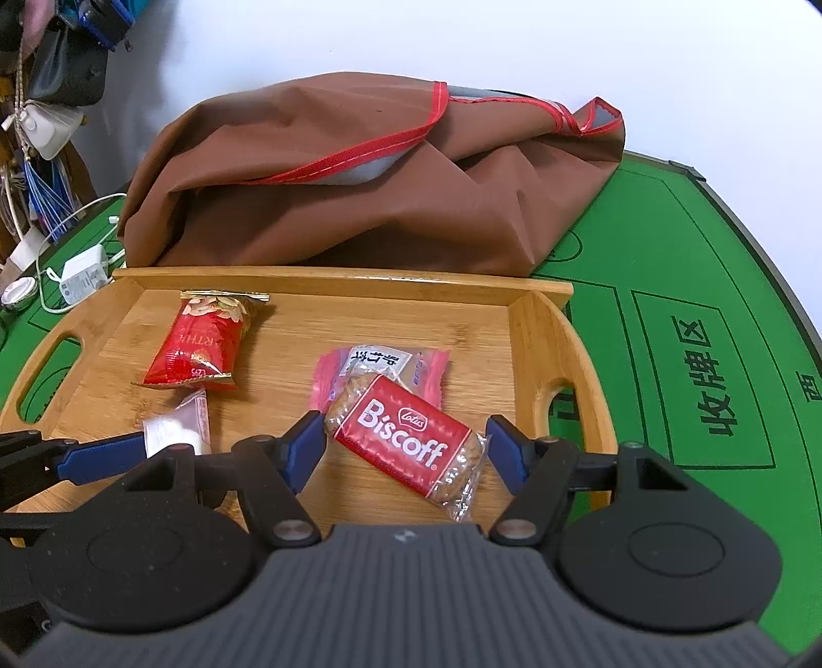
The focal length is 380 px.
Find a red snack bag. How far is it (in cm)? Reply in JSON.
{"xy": [384, 423], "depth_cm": 15.6}
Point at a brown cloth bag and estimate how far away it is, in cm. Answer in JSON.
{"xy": [347, 168], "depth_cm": 21.1}
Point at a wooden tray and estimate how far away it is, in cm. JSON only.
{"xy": [515, 349], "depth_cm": 21.5}
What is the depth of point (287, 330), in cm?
23.3
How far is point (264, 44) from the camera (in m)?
0.538
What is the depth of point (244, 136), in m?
0.242
